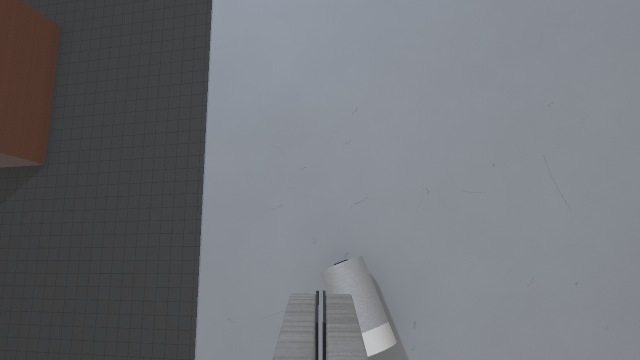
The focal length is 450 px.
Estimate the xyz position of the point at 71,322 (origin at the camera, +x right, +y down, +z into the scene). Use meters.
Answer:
(-0.751, 0.431, 1.370)

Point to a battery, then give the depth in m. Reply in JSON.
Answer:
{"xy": [364, 300], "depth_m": 0.242}

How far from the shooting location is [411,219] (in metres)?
0.267

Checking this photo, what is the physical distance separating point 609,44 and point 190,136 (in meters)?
1.265

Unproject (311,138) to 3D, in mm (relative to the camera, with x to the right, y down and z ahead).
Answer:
(-5, -27, 291)

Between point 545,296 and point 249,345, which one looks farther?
point 249,345

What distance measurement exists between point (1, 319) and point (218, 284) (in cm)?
152.5

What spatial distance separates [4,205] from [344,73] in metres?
1.622

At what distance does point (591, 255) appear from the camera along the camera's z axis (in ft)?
0.795

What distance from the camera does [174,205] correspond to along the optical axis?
1361mm

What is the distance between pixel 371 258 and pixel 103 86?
148.5 cm

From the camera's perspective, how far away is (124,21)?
153.0cm

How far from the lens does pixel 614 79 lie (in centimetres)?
25.5

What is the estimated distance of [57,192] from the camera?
1468 millimetres

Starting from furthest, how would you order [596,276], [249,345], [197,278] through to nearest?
[197,278], [249,345], [596,276]

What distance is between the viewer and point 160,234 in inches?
53.32

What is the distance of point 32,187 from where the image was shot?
4.903 ft

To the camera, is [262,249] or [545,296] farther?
[262,249]
